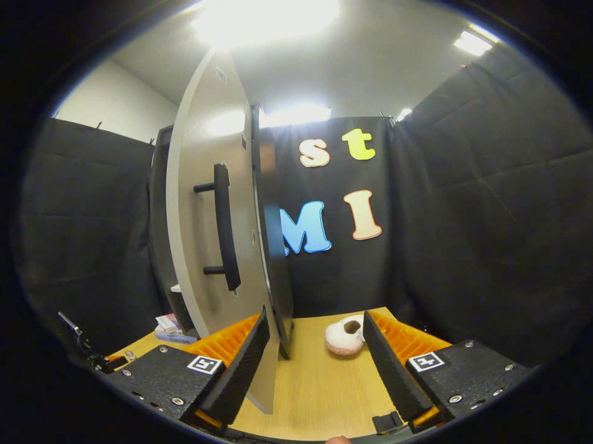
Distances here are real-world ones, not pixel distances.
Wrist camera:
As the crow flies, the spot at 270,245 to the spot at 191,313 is 35.3 cm.
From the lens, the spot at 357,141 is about 112.0 cm away.
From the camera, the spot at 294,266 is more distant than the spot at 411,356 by 96.0 cm.
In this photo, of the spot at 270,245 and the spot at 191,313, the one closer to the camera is the spot at 191,313.
